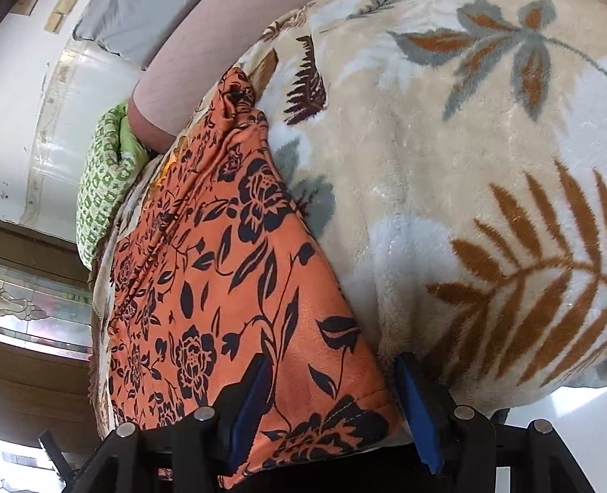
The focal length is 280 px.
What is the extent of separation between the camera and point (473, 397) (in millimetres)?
93

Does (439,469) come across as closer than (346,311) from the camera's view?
Yes

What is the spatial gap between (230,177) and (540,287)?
25.5cm

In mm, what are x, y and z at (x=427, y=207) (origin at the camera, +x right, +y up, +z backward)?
(58, 20, -124)

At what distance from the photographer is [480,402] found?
0.300ft

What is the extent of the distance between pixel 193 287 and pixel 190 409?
0.361 ft

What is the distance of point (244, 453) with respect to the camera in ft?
0.23

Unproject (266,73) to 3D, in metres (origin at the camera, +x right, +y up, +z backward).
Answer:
(-0.060, 0.260, -0.361)

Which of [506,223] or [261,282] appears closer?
[506,223]

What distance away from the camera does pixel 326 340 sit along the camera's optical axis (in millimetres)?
123

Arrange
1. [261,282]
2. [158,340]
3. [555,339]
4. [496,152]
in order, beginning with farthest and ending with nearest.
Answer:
[158,340]
[261,282]
[496,152]
[555,339]

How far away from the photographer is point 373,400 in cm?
9.5

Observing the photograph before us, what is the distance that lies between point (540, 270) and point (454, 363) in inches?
2.16

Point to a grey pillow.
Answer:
(151, 2)

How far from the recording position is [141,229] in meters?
0.48

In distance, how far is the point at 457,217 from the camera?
114mm

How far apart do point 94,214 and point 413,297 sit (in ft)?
3.09

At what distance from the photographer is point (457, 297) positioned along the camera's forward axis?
0.10 metres
